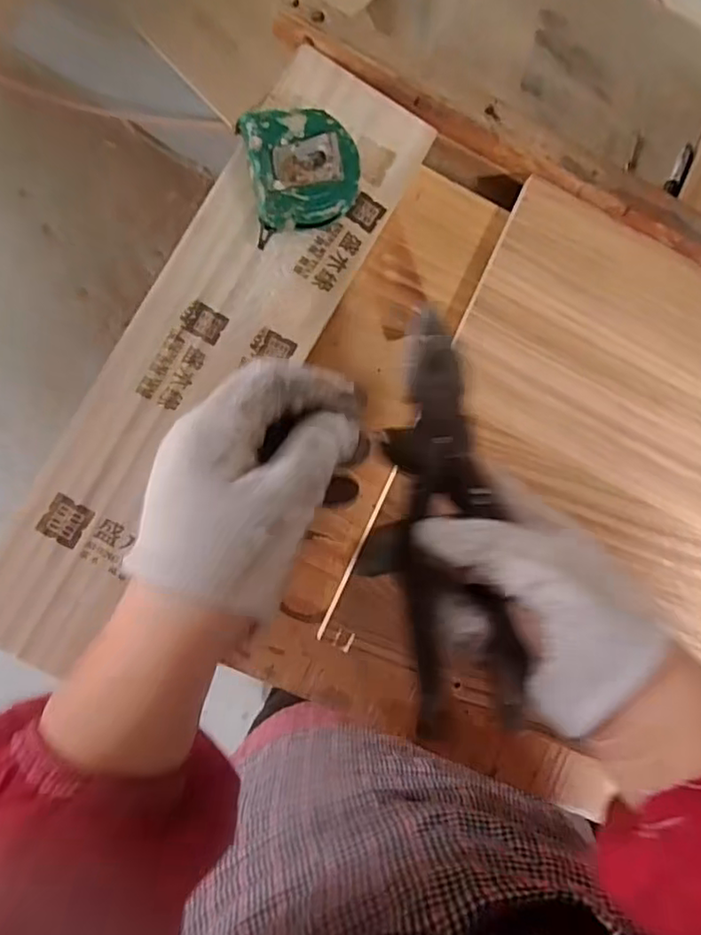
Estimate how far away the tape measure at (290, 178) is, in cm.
32.2
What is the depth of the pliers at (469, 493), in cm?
27.2
